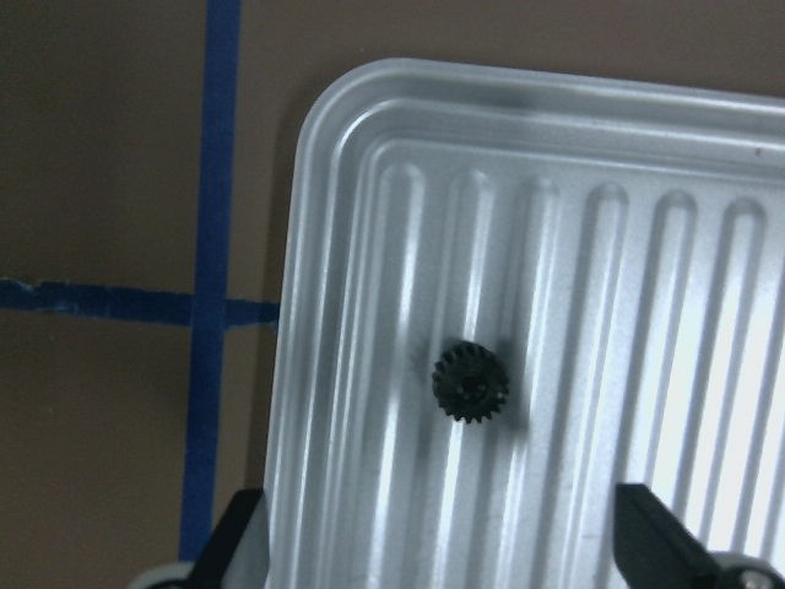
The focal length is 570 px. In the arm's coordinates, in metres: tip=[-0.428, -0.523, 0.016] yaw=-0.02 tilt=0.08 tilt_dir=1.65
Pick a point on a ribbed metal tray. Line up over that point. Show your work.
Ribbed metal tray: at (579, 226)
Going straight down, the gripper lands at: (434, 480)
Gap right in the picture: about 0.044 m
Gap up in the picture: about 0.077 m
Picture right, in the arm's axes = (cos(yaw), sin(yaw)) = (cos(-0.02), sin(-0.02)) = (1.000, -0.020)
Picture up, in the arm's axes = (-sin(yaw), cos(yaw)) = (0.020, 1.000)
Move = gap right * picture right + gap up * picture up = 0.044 * (1.000, -0.020) + 0.077 * (0.020, 1.000) = (0.046, 0.076) m
Target = tip + move = (-0.428, -0.523) + (0.046, 0.076) = (-0.382, -0.447) m
Length of the move = sqrt(0.046^2 + 0.076^2) = 0.089 m
Lined up already (within 0.02 m)? 0.089 >= 0.02, so no
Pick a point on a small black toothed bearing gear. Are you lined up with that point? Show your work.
Small black toothed bearing gear: at (470, 377)
Going straight down, the gripper lands at: (434, 480)
Gap right in the picture: about 0.010 m
Gap up in the picture: about 0.034 m
Picture right, in the arm's axes = (cos(yaw), sin(yaw)) = (cos(-0.02), sin(-0.02)) = (1.000, -0.020)
Picture up, in the arm's axes = (-sin(yaw), cos(yaw)) = (0.020, 1.000)
Move = gap right * picture right + gap up * picture up = 0.010 * (1.000, -0.020) + 0.034 * (0.020, 1.000) = (0.011, 0.034) m
Target = tip + move = (-0.428, -0.523) + (0.011, 0.034) = (-0.417, -0.489) m
Length of the move = sqrt(0.011^2 + 0.034^2) = 0.036 m
Lined up (within 0.02 m)? 0.036 >= 0.02, so no
